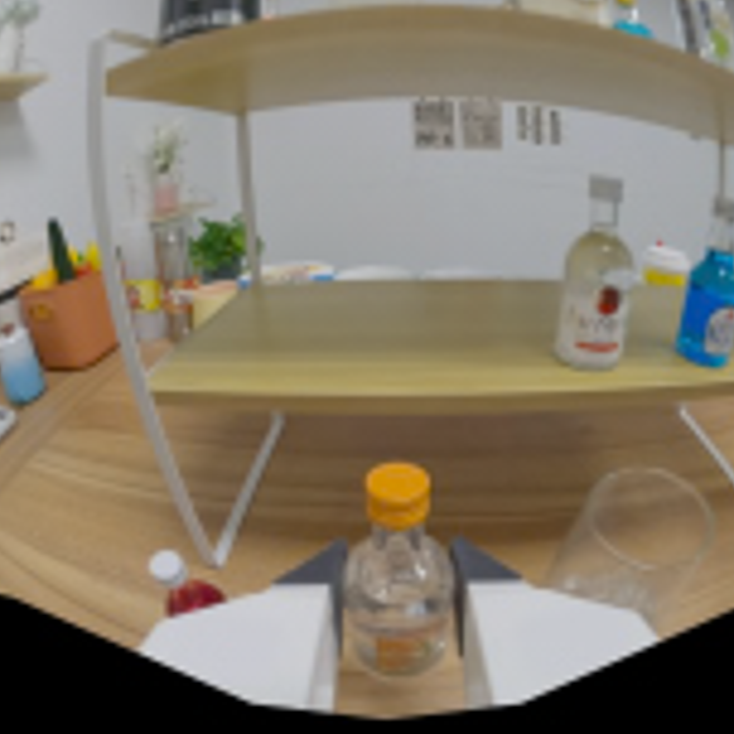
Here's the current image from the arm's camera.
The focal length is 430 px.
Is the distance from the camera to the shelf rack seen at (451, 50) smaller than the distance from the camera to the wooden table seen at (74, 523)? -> Yes.
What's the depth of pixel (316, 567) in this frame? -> 10.8 centimeters.
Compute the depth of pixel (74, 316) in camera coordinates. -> 54.8 centimeters.
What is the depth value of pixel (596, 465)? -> 35.3 centimeters.
